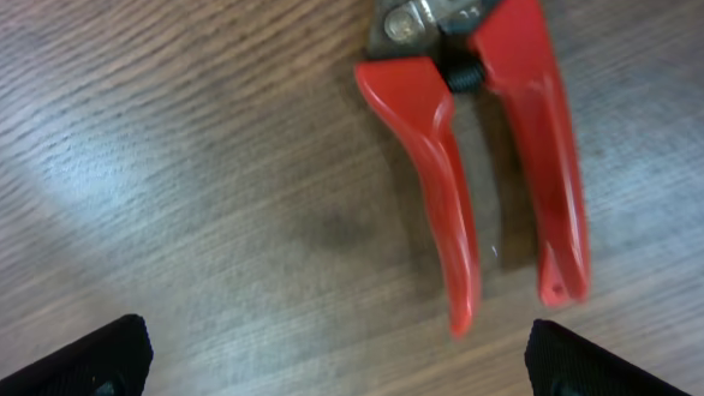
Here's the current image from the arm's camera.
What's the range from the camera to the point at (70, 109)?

12.0 cm

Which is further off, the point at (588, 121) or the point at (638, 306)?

the point at (638, 306)

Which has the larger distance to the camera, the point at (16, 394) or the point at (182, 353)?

the point at (182, 353)

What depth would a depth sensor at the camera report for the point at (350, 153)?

12.7 cm

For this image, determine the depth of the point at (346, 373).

15.8 cm

